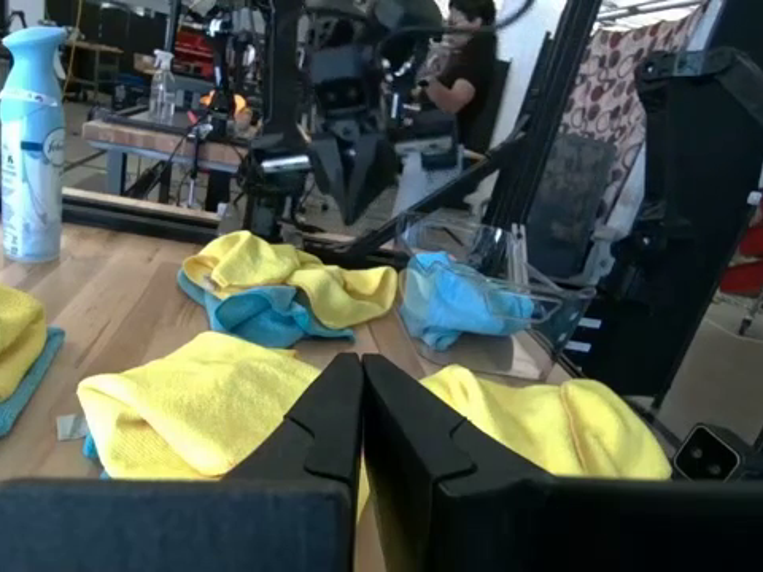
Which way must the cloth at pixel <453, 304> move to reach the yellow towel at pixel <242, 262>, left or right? left
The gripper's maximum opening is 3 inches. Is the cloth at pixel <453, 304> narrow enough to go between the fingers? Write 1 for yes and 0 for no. 0
